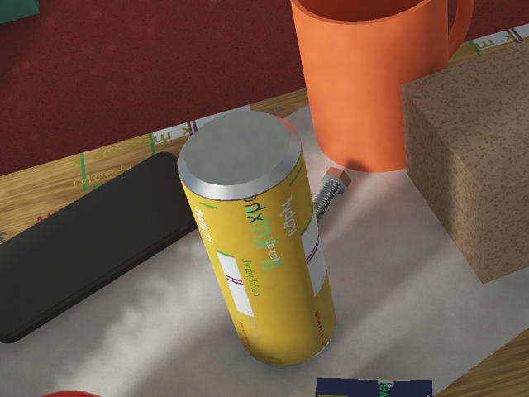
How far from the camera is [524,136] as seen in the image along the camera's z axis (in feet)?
1.261

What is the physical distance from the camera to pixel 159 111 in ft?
5.721

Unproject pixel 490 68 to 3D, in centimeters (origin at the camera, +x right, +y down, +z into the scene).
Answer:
(12.4, -7.1, 42.5)

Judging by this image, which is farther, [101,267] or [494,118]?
[101,267]

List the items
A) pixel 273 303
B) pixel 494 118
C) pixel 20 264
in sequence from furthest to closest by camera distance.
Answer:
pixel 20 264 → pixel 494 118 → pixel 273 303

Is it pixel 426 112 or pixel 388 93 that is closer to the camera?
pixel 426 112

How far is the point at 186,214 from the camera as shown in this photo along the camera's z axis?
479 millimetres

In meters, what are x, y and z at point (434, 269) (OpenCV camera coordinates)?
(0.093, 0.039, 0.427)

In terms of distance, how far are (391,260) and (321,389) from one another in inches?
3.96

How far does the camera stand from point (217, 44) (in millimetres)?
1882

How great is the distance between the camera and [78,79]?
188.7 centimetres

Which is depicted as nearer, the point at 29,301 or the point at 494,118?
the point at 494,118

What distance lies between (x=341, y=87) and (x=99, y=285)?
183 millimetres

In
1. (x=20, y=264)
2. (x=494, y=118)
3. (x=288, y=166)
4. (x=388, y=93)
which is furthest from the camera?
(x=20, y=264)

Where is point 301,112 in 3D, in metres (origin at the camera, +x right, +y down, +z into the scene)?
(0.025, -0.059, 0.538)

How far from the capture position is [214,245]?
1.108ft

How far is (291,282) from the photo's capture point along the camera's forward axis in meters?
0.352

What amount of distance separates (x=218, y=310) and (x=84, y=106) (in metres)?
1.456

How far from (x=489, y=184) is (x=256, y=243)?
0.393ft

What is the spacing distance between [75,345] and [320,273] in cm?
15.6

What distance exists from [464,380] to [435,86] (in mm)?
156

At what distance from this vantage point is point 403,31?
16.23 inches

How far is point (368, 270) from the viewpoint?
435mm
